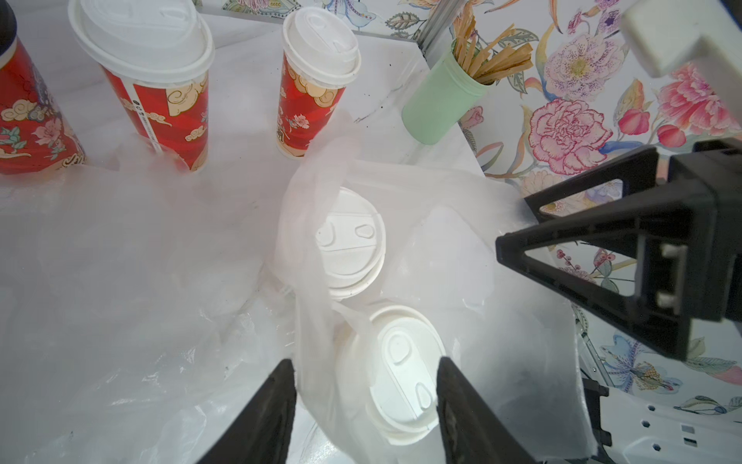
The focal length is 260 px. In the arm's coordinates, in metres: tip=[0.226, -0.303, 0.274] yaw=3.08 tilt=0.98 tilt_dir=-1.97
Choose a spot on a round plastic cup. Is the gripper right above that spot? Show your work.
Round plastic cup: at (320, 66)
Spot straight below the gripper: (270, 360)
Offset right in the picture ≈ -0.012 m (measured parallel to the ground, though from here the point appears right of the landing spot)
Offset up in the picture ≈ 0.255 m
Picture right, in the arm's axes = (cos(yaw), sin(yaw)) = (cos(3.08), sin(3.08)) = (-0.998, 0.062)
Picture up, in the arm's axes = (-sin(yaw), cos(yaw)) = (-0.062, -0.998)
Move = offset right × picture right + offset up × picture up = -0.012 × (-0.998, 0.062) + 0.255 × (-0.062, -0.998) = (-0.004, -0.255) m
Goal = tip + move = (0.226, -0.303) + (-0.004, -0.255) = (0.222, -0.558) m
Length of the move = √((-0.004)² + (-0.255)²) = 0.255 m
Lined up (within 0.02 m)? 0.255 ≥ 0.02, so no
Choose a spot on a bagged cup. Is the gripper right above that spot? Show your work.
Bagged cup: at (150, 42)
Spot straight below the gripper: (270, 360)
Offset right in the picture ≈ -0.138 m
Offset up in the picture ≈ 0.201 m
Picture right, in the arm's axes = (cos(yaw), sin(yaw)) = (cos(3.08), sin(3.08)) = (-0.998, 0.062)
Picture up, in the arm's axes = (-sin(yaw), cos(yaw)) = (-0.062, -0.998)
Move = offset right × picture right + offset up × picture up = -0.138 × (-0.998, 0.062) + 0.201 × (-0.062, -0.998) = (0.125, -0.209) m
Goal = tip + move = (0.226, -0.303) + (0.125, -0.209) = (0.351, -0.512) m
Length of the move = √(0.125² + (-0.209)²) = 0.244 m
Lined up (within 0.02 m)? 0.244 ≥ 0.02, so no
